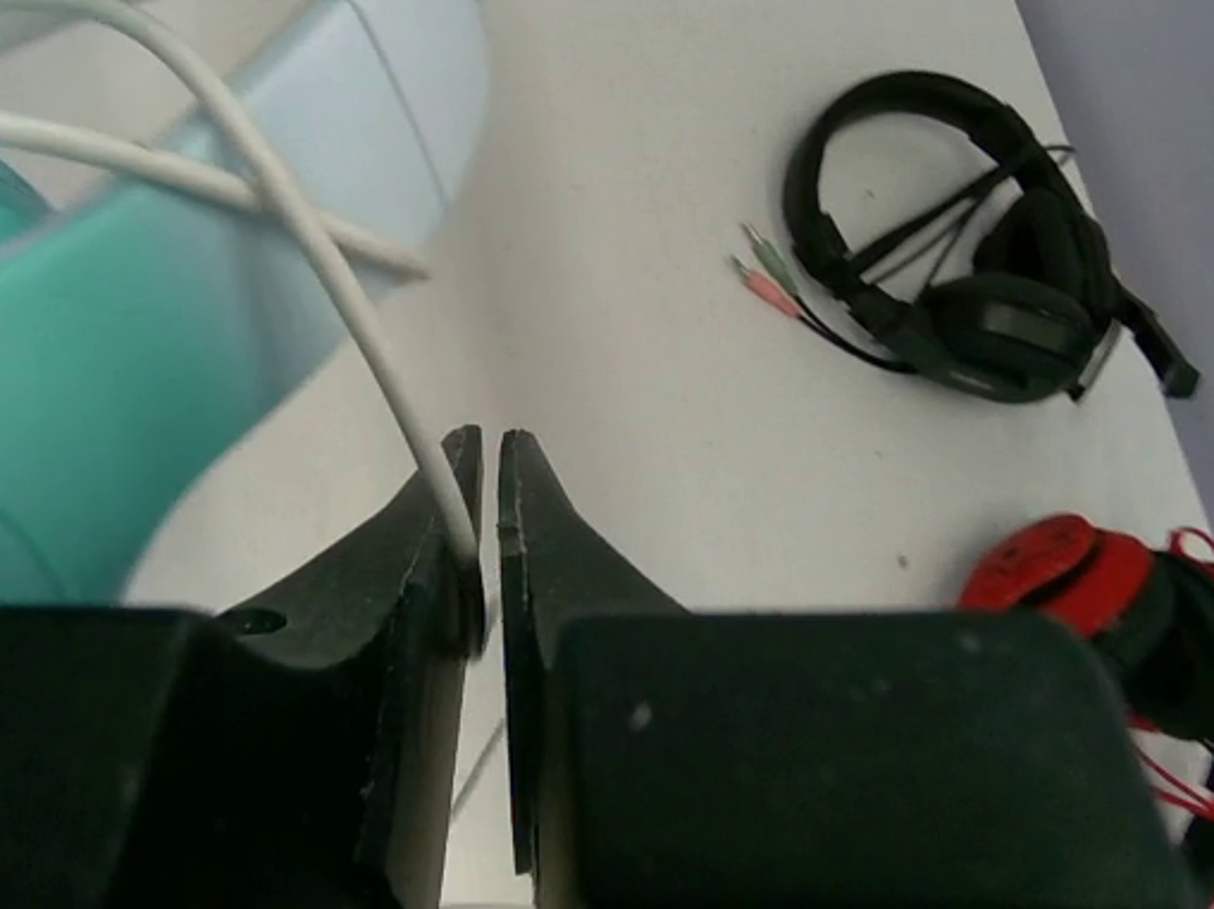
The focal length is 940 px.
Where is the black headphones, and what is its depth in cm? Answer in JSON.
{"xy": [1010, 335], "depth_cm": 45.0}
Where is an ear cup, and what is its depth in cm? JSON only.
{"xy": [1200, 688], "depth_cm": 42.6}
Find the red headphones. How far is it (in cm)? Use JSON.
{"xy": [1179, 623], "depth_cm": 43.0}
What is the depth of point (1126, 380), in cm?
55.7
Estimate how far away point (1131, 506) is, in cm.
52.9
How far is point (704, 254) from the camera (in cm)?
49.5
